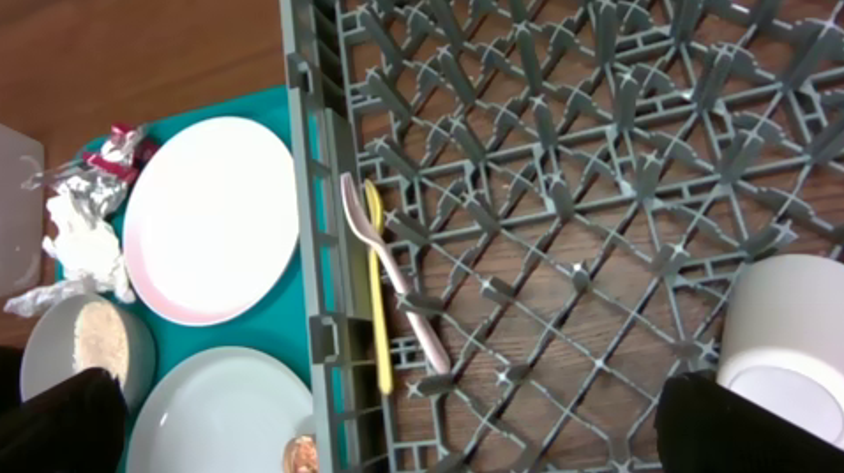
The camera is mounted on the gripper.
to line up with the gripper, the small white cup @ 811,318 should go in the frame to the left.
Horizontal move in the image needed to bring the small white cup @ 811,318 to the yellow spoon @ 368,186: left.
Toward the small white cup @ 811,318, the yellow spoon @ 368,186 must move in the image in this vertical direction: down.
the yellow spoon @ 368,186 is the destination; in depth from the camera, the small white cup @ 811,318 goes farther
